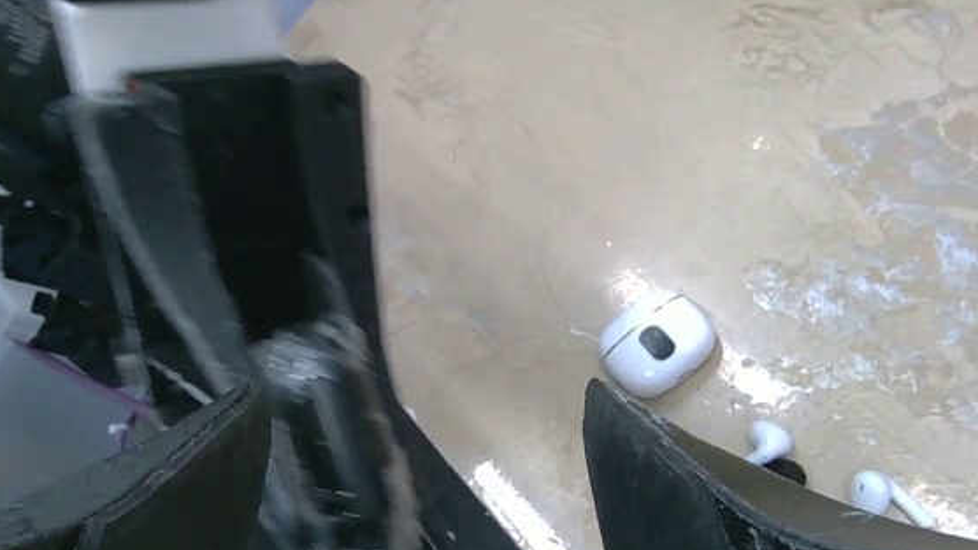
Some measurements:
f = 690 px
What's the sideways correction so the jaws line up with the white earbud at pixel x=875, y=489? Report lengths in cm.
Right: 18.3 cm
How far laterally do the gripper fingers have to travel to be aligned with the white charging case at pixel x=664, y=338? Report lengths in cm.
Right: 11.5 cm
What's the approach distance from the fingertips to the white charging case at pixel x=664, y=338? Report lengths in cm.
Approx. 12.4 cm
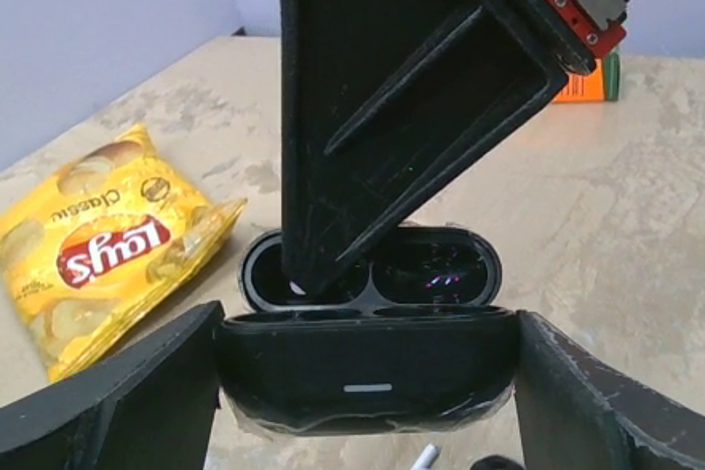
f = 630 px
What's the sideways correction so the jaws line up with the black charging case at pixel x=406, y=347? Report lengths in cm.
Right: 0.9 cm
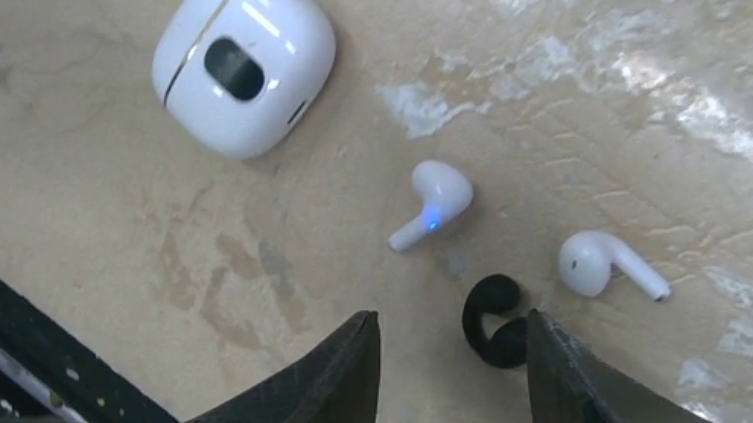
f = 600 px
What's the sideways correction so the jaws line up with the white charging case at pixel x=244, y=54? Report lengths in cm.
Left: 5.7 cm
